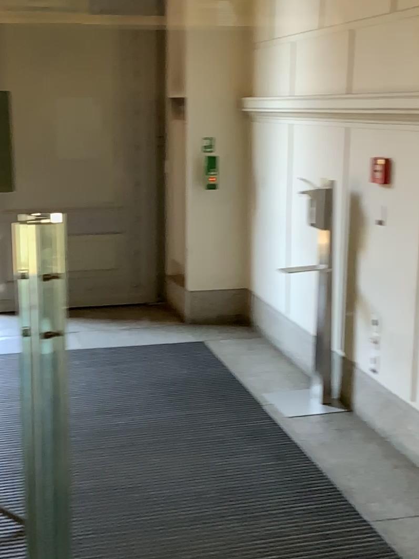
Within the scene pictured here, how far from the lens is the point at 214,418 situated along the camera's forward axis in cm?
480

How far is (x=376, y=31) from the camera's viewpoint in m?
4.23

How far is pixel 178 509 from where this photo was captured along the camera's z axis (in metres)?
3.73

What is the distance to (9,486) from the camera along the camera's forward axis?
3887 millimetres

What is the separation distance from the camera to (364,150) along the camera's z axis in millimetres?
4455

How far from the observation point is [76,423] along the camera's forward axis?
15.3 ft

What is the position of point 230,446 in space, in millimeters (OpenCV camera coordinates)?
(109, 876, 4425)

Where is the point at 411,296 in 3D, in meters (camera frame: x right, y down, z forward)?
(0.98, 0.08, 4.06)

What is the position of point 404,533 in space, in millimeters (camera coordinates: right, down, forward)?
(814, 1062, 3533)

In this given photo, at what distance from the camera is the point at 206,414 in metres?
4.87

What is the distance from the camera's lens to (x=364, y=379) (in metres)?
4.60

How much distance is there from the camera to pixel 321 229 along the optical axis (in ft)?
16.1
